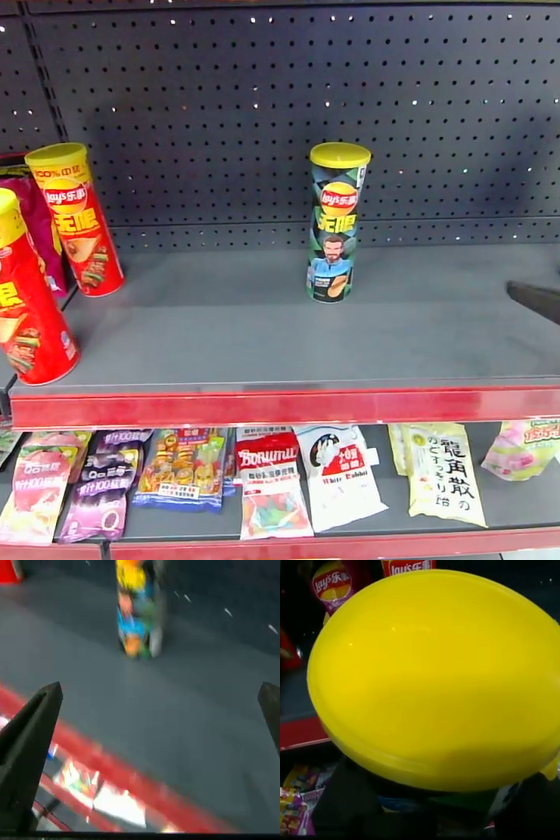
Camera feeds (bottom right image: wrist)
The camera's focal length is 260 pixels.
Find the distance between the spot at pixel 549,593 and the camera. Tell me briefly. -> It's about 56.8 cm away.
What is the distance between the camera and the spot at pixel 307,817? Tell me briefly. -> It's about 66.7 cm away.
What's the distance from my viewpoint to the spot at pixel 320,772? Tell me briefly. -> About 80.1 cm from the camera.
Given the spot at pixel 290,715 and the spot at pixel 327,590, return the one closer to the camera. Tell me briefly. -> I'd say the spot at pixel 290,715.
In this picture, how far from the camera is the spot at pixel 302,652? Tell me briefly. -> Looks like 53.5 cm.
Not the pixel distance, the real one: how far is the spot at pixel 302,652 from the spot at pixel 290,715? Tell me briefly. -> About 21.0 cm.
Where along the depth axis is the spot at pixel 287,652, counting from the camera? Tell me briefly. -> Looks like 51.0 cm.
